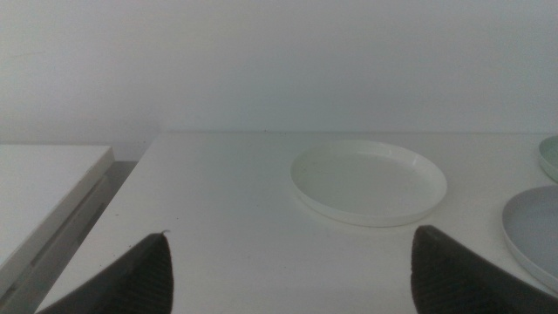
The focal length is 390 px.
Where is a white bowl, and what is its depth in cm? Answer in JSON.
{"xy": [368, 181], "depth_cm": 49.0}
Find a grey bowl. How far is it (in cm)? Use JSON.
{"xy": [533, 231], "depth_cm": 40.1}
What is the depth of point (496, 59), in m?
0.588
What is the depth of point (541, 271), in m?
0.329
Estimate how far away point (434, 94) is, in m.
0.613
